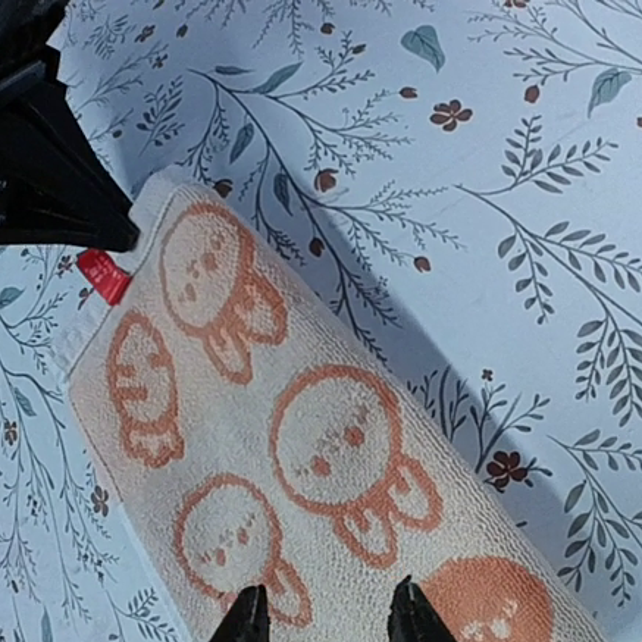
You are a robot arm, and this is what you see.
If the gripper travels 10 cm the way it's pointing, do its fingertips stop short of the point level with the peach towel at (263, 456)? Reply YES or NO.
Answer:
NO
The red tag stays where it is. Does the peach towel at (263, 456) need to be moved left or right to reach it?
Answer:
left
in the photo, does the peach towel at (263, 456) have to go down or up to get to the red tag?
Answer:
up
